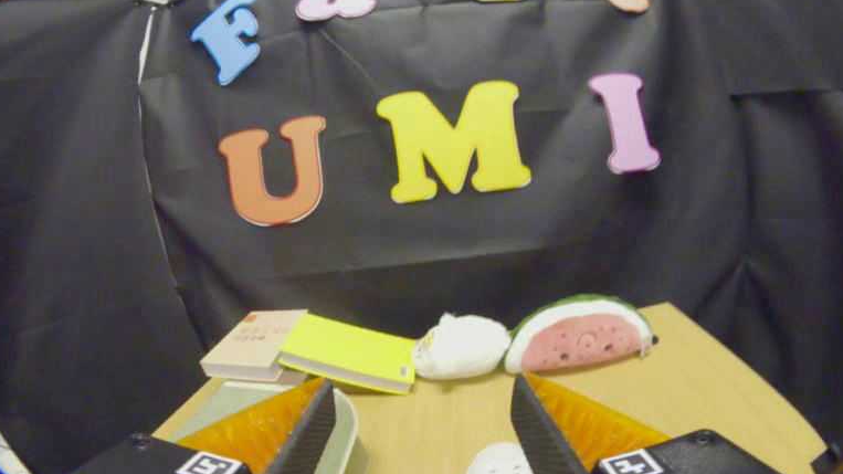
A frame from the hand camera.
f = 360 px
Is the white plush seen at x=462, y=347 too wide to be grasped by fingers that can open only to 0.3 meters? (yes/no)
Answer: no
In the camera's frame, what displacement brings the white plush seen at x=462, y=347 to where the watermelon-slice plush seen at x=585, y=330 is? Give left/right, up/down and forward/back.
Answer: 0.221 meters to the right, 0.030 meters up, 0.026 meters back
